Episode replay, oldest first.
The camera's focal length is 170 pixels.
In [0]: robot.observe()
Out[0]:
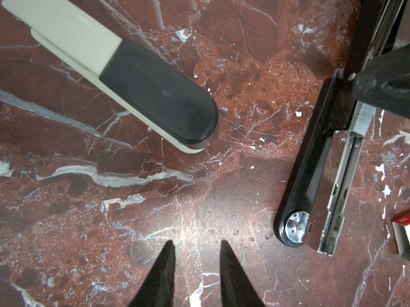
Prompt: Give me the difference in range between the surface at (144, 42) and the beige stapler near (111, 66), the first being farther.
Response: Roughly 5 centimetres.

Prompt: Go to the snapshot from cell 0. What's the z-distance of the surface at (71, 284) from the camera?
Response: Its depth is about 14 centimetres.

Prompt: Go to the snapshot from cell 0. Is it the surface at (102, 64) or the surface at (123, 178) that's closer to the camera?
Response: The surface at (102, 64) is closer.

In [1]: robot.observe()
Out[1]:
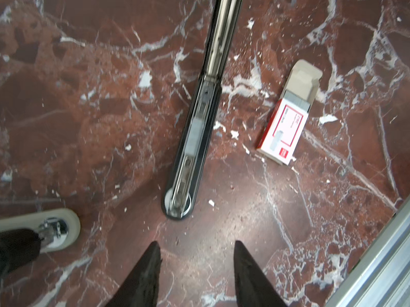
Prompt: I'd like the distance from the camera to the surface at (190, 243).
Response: It's 20 centimetres away.

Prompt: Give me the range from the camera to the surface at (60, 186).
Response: The surface at (60, 186) sits about 18 centimetres away.

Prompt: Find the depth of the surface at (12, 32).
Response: That's 18 centimetres.

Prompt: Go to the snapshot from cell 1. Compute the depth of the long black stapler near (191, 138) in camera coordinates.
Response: I'd say 17 centimetres.

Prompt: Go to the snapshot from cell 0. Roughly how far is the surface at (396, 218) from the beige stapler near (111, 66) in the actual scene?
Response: 30 centimetres or so.

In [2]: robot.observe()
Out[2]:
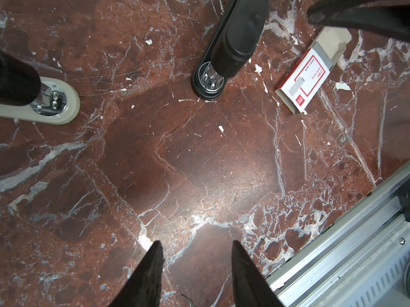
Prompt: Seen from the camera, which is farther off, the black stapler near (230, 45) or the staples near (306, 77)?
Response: I think the staples.

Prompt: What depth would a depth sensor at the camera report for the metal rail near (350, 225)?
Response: Approximately 26 centimetres.

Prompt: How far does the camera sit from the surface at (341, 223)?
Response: It's 25 centimetres away.

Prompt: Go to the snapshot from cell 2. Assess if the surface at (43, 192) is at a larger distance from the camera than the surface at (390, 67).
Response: no

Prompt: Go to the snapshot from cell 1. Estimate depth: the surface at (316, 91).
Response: Close to 23 centimetres.

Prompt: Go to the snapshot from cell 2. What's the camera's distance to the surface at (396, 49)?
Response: Its depth is about 28 centimetres.

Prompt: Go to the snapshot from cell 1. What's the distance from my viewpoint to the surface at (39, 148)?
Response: It's 18 centimetres away.

